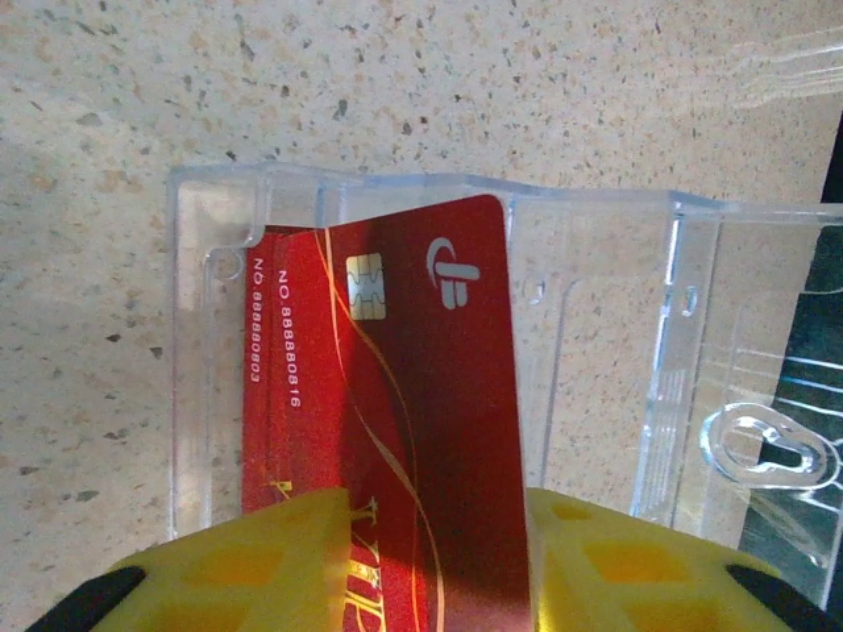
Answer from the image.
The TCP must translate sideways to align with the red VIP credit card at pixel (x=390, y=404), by 0.3in to the left.
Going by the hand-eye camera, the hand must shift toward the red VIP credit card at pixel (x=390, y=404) up.
